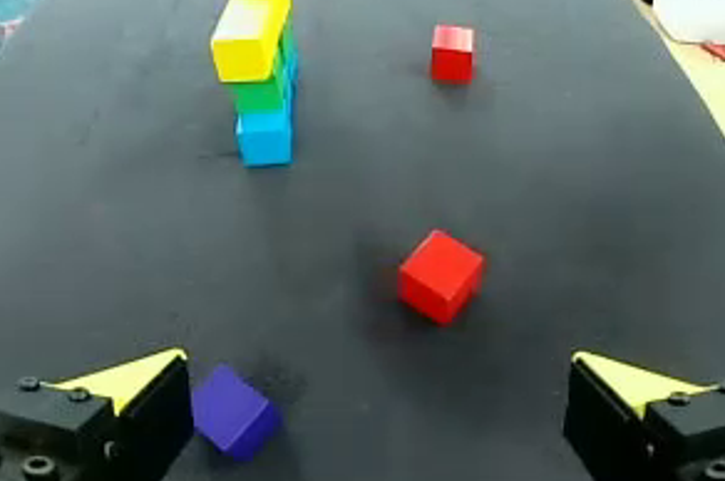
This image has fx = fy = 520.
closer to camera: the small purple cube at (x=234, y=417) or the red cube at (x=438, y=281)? The small purple cube, I think.
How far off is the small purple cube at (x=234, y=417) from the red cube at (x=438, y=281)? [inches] roughly 4 in
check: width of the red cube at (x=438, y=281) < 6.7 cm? Yep.
